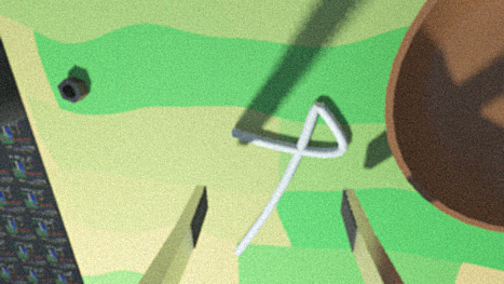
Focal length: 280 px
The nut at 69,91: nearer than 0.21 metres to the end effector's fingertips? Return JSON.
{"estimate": true}
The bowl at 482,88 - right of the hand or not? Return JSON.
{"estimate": true}
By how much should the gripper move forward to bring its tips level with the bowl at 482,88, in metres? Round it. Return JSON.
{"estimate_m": 0.01}
